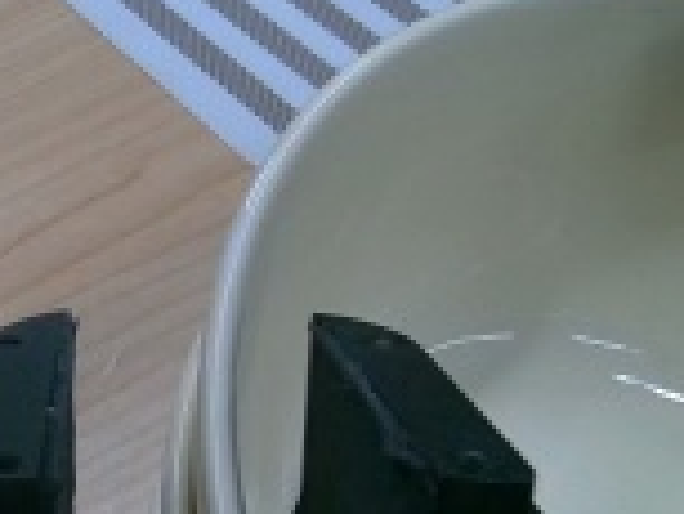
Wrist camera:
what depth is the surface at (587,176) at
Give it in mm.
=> Roughly 152mm.
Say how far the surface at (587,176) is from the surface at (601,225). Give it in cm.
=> Roughly 0.8cm.
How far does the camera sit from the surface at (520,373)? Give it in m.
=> Roughly 0.160m.
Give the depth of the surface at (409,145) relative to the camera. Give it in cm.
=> Roughly 13.2cm.
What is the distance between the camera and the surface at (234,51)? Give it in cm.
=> Roughly 30.7cm.
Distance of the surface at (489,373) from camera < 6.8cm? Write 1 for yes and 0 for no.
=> 0
